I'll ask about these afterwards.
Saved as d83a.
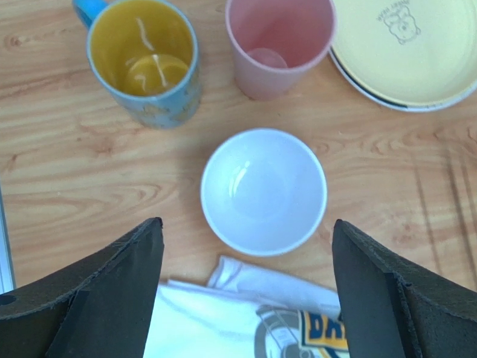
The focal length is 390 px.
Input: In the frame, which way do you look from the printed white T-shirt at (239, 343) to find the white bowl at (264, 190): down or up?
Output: up
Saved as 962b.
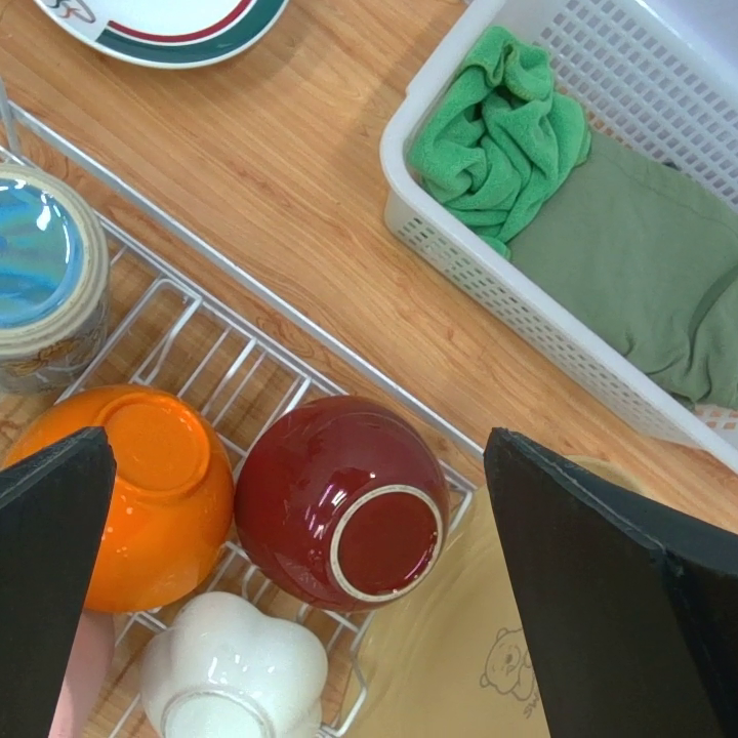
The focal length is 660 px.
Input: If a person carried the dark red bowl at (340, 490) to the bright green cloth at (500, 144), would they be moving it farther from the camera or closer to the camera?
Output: farther
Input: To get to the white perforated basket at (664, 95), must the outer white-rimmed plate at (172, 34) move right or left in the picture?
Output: right
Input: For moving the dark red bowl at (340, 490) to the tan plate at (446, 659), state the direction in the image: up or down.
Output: down
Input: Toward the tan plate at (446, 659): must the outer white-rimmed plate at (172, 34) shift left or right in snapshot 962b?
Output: right
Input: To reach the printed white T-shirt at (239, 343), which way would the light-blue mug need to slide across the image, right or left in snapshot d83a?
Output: right
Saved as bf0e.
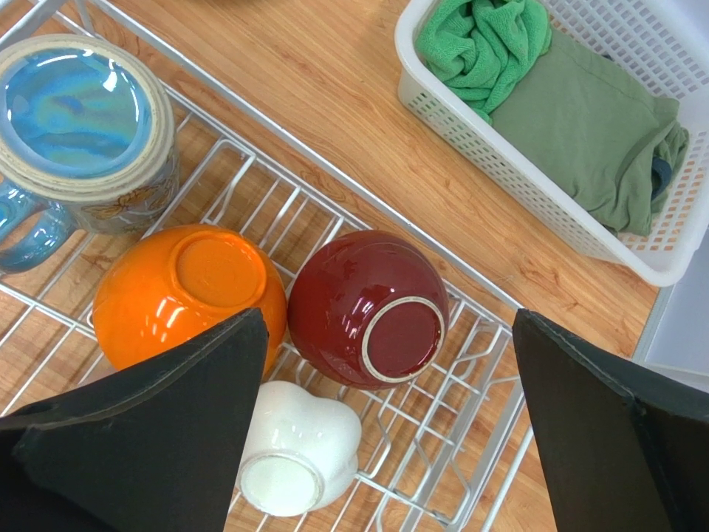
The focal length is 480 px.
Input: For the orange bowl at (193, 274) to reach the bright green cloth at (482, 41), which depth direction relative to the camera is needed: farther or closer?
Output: farther
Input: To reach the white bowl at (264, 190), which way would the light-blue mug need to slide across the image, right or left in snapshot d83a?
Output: right
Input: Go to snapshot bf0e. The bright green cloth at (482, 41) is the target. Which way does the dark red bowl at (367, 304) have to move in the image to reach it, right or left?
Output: right
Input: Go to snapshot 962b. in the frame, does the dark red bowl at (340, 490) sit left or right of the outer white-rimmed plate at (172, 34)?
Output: right
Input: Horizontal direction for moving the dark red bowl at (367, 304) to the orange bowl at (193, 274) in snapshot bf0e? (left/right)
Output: left
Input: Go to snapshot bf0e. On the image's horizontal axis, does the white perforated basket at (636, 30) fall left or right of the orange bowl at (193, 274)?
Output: right
